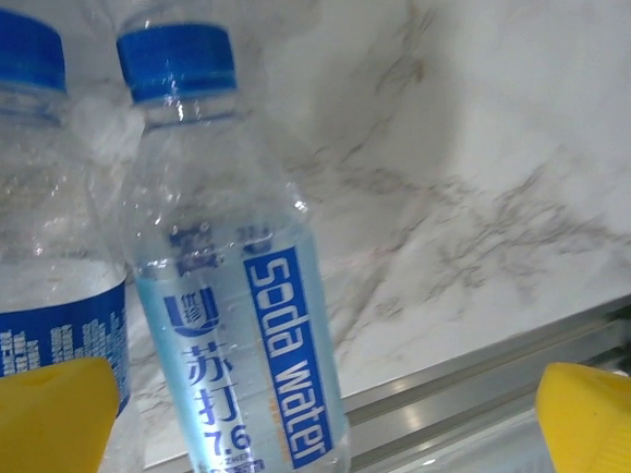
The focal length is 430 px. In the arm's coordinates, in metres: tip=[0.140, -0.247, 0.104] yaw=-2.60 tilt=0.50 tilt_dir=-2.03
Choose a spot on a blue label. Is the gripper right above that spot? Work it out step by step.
Blue label: at (274, 276)
Where the gripper would land: (276, 321)
Offset right in the image ≈ -0.001 m
Offset up in the image ≈ 0.014 m
Image right, in the arm's axes = (cos(yaw), sin(yaw)) = (cos(-2.60), sin(-2.60)) = (-0.857, -0.516)
Image up, in the arm's axes = (-sin(yaw), cos(yaw)) = (0.516, -0.857)
Move = offset right · image right + offset up · image up = -0.001 · (-0.857, -0.516) + 0.014 · (0.516, -0.857) = (0.008, -0.011) m
Target = tip + move = (0.140, -0.247) + (0.008, -0.011) = (0.148, -0.258) m
Length of the move = √(0.008² + (-0.011)²) = 0.014 m
Lined up (within 0.02 m)? 0.014 < 0.02, so yes
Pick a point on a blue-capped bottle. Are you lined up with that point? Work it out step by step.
Blue-capped bottle: at (218, 234)
Where the gripper would land: (276, 321)
Offset right in the image ≈ -0.015 m
Offset up in the image ≈ 0.026 m
Image right, in the arm's axes = (cos(yaw), sin(yaw)) = (cos(-2.60), sin(-2.60)) = (-0.857, -0.516)
Image up, in the arm's axes = (-sin(yaw), cos(yaw)) = (0.516, -0.857)
Move = offset right · image right + offset up · image up = -0.015 · (-0.857, -0.516) + 0.026 · (0.516, -0.857) = (0.026, -0.015) m
Target = tip + move = (0.140, -0.247) + (0.026, -0.015) = (0.166, -0.262) m
Length of the move = √(0.026² + (-0.015)²) = 0.030 m
Lined up (within 0.02 m)? 0.030 ≥ 0.02, so no
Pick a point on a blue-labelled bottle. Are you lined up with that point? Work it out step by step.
Blue-labelled bottle: at (24, 137)
Where the gripper would land: (276, 321)
Offset right in the image ≈ -0.067 m
Offset up in the image ≈ 0.053 m
Image right, in the arm's axes = (cos(yaw), sin(yaw)) = (cos(-2.60), sin(-2.60)) = (-0.857, -0.516)
Image up, in the arm's axes = (-sin(yaw), cos(yaw)) = (0.516, -0.857)
Move = offset right · image right + offset up · image up = -0.067 · (-0.857, -0.516) + 0.053 · (0.516, -0.857) = (0.085, -0.011) m
Target = tip + move = (0.140, -0.247) + (0.085, -0.011) = (0.225, -0.258) m
Length of the move = √(0.085² + (-0.011)²) = 0.086 m
Lined up (within 0.02 m)? 0.086 ≥ 0.02, so no
